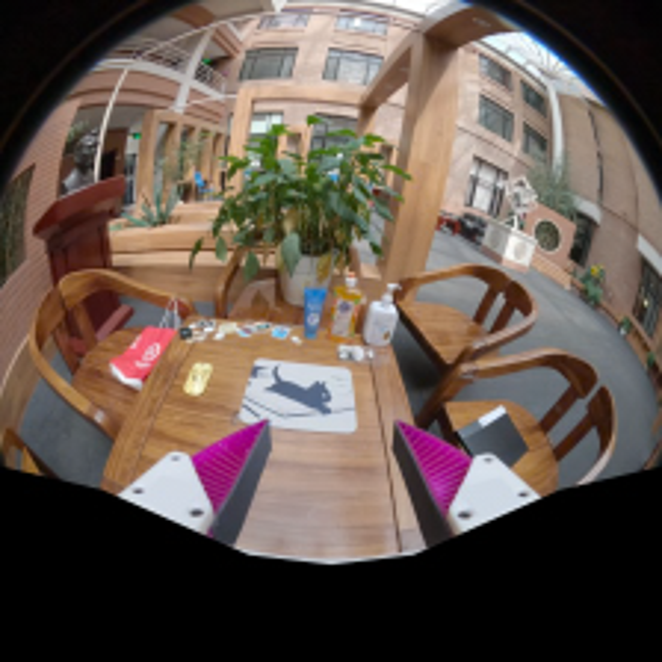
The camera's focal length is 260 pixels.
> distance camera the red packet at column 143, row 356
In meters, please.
about 0.766 m
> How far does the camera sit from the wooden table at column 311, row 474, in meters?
about 0.435 m
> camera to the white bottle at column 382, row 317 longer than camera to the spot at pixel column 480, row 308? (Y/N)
N
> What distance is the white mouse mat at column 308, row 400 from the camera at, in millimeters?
about 588 mm
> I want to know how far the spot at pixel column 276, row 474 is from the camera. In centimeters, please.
about 42.3 cm
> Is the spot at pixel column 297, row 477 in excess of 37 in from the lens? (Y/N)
N
